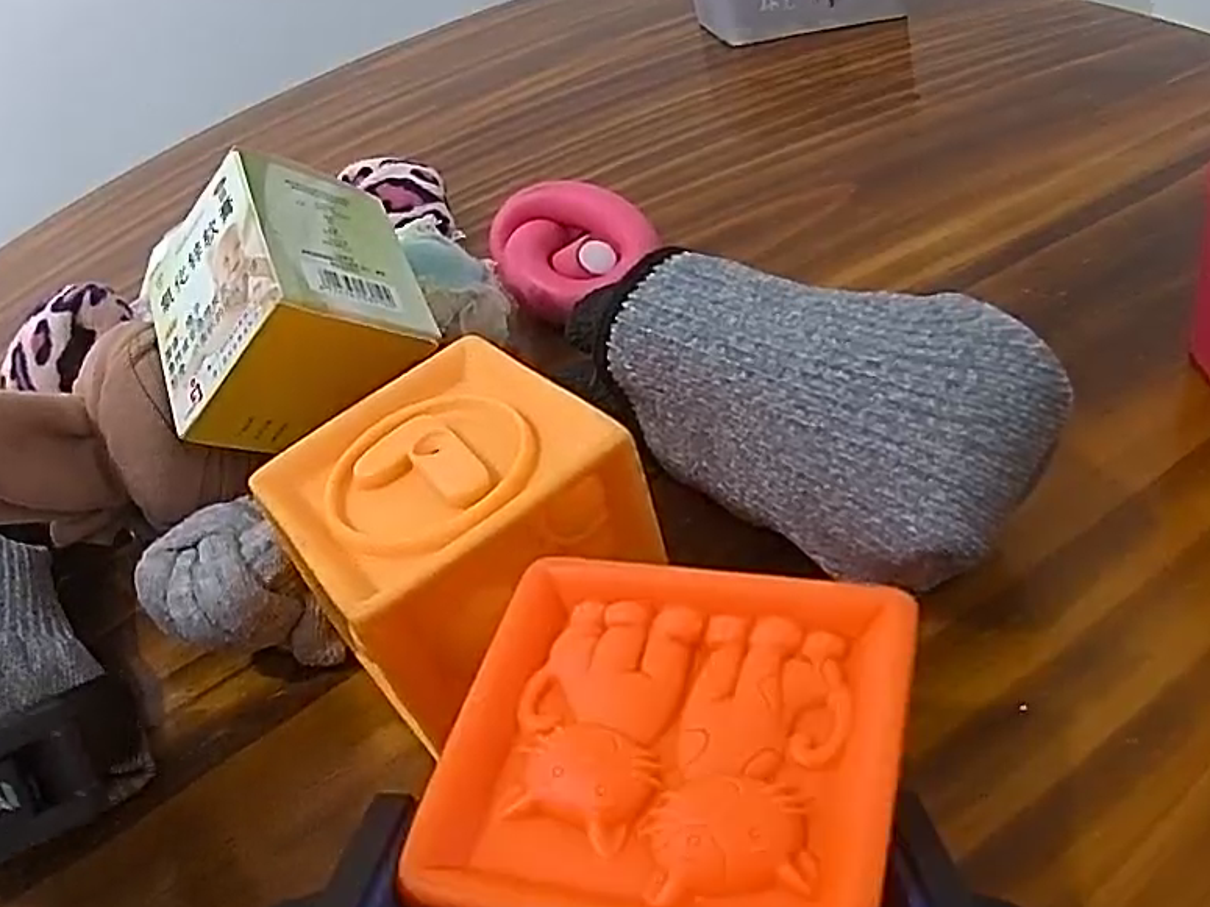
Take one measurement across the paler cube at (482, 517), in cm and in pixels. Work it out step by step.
Physical span ≈ 5.4 cm
Opposite edges: (331, 623), (618, 423)
Span in the image = √((618 - 331)² + (623 - 423)²) = 350 px
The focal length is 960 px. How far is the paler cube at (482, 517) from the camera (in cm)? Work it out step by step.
Depth = focal length × physical span / span in the image = 960 × 5.4 / 350 = 14.8 cm
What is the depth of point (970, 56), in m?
0.39
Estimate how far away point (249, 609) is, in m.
0.18
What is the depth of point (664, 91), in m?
0.42
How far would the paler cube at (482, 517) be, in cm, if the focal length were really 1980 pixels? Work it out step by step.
Depth = focal length × physical span / span in the image = 1980 × 5.4 / 350 = 30.5 cm
